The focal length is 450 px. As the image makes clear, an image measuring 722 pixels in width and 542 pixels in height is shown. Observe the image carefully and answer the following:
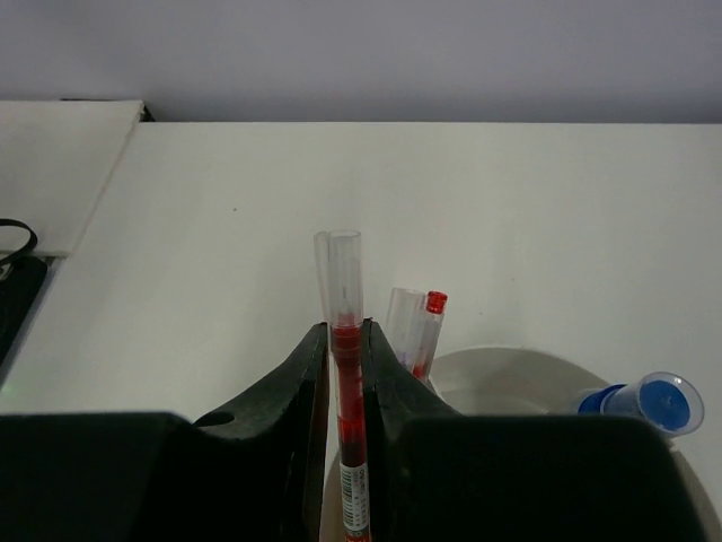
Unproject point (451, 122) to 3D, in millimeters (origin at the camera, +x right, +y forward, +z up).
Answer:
(80, 403, 137)

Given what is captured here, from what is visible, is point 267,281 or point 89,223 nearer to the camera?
point 267,281

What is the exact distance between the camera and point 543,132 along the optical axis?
14.40 inches

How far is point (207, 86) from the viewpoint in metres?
0.407

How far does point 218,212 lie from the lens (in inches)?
14.11

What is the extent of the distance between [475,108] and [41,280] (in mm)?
379

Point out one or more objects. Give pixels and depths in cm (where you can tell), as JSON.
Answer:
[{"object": "white cup", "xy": [508, 364], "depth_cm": 20.6}, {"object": "thin red pen", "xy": [344, 277]}, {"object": "blue-white marker", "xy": [666, 403]}]

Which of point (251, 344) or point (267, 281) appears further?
point (267, 281)

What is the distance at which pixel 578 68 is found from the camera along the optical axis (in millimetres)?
342

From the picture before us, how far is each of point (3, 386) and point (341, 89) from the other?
13.37 inches

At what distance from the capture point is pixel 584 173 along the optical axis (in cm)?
34.2

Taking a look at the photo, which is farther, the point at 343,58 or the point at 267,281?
the point at 343,58

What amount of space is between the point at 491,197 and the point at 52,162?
0.384 metres

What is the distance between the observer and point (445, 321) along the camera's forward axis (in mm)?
295

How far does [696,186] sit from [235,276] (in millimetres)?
348

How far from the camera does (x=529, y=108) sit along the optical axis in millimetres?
380

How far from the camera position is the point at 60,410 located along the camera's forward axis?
0.957 feet

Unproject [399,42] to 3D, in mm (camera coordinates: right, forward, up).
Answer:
(28, 343, 180)
